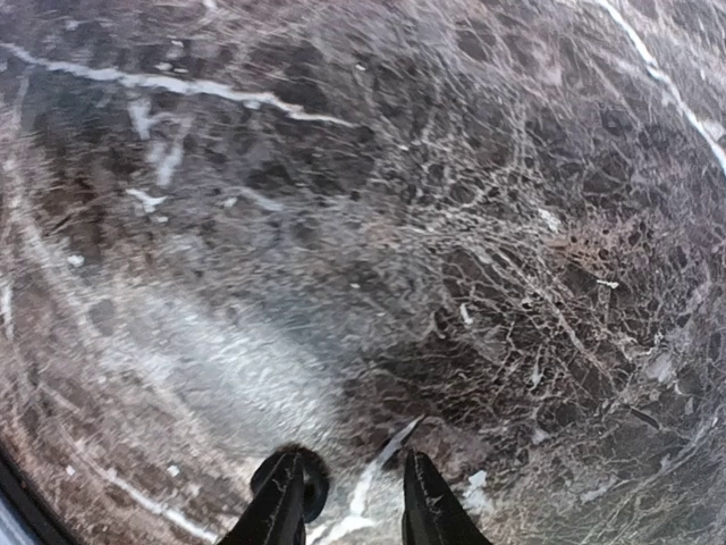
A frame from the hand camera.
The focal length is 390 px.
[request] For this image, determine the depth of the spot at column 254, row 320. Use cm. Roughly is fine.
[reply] approx. 12 centimeters
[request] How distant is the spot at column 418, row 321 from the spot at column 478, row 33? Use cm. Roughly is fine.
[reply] approx. 10 centimeters
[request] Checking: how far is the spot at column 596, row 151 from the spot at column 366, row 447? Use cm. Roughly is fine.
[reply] approx. 13 centimeters
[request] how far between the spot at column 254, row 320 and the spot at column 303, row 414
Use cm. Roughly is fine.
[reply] approx. 4 centimeters
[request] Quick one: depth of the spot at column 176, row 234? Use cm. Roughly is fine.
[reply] approx. 13 centimeters
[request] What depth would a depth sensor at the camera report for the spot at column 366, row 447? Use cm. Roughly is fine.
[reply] approx. 12 centimeters
